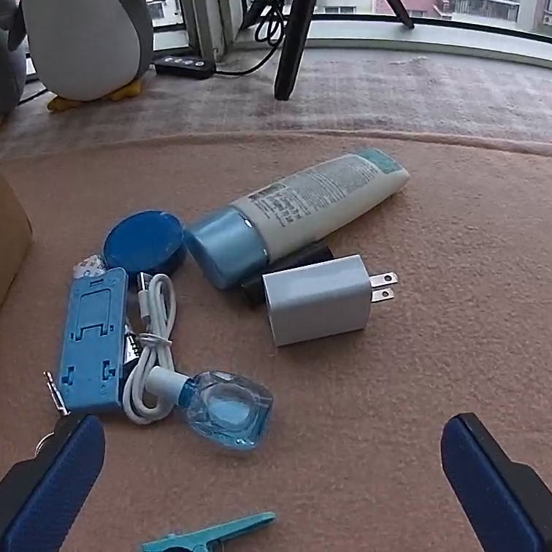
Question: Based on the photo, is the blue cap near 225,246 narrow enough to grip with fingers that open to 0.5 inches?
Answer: No

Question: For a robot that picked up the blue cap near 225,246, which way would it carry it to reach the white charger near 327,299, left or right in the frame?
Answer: Right

